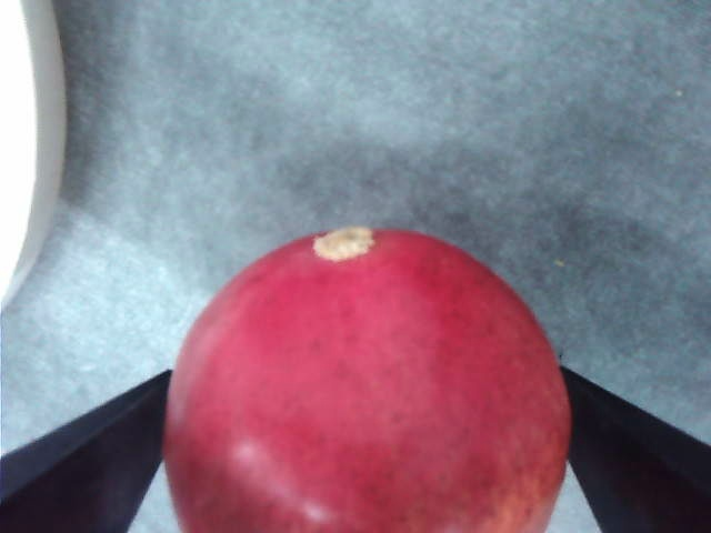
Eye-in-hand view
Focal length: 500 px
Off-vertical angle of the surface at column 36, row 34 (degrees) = 16
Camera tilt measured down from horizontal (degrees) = 67
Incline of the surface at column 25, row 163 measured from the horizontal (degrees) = 8
